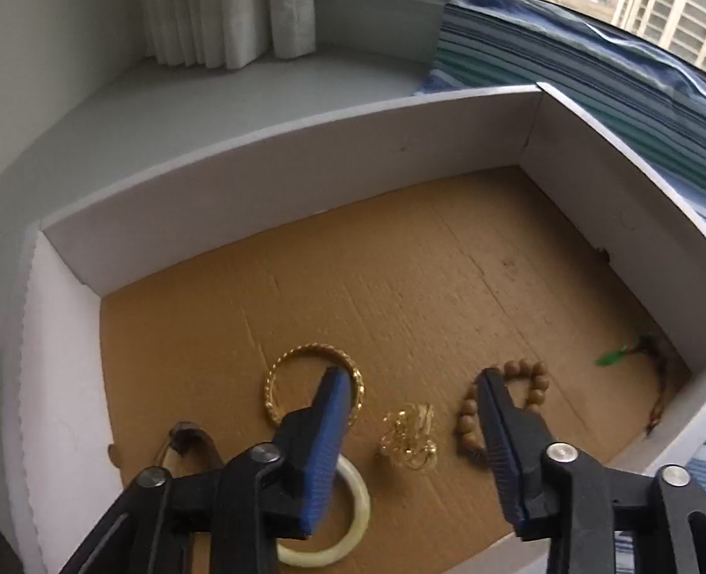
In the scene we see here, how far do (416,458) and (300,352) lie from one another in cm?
10.3

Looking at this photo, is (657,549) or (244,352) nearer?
(657,549)

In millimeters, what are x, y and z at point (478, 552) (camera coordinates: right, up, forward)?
(67, -157, 183)

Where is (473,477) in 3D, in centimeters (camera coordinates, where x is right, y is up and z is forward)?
(6.9, -11.7, 21.0)

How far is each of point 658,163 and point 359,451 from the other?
52.4 centimetres

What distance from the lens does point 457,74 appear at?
47.6 cm

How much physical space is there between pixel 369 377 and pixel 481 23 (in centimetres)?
47.2

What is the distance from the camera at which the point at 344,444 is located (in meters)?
0.226

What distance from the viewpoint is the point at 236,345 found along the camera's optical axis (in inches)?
10.46

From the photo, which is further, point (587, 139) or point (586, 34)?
point (586, 34)

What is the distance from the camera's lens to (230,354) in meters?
0.262

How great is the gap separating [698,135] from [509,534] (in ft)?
1.762

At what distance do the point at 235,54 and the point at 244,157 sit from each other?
384 millimetres

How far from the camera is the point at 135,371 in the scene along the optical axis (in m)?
0.255

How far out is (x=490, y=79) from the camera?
1.509 feet

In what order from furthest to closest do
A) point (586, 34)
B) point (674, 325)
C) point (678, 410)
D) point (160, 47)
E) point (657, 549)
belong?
point (160, 47), point (586, 34), point (674, 325), point (678, 410), point (657, 549)

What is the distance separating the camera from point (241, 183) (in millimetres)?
275

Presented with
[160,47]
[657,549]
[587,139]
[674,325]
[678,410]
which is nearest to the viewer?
[657,549]

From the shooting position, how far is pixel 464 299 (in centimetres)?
28.3

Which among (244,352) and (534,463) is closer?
(534,463)

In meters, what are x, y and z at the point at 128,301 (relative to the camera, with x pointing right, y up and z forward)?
(-0.188, -0.013, 0.288)

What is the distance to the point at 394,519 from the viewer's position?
198 millimetres

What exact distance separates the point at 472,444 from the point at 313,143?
0.760ft
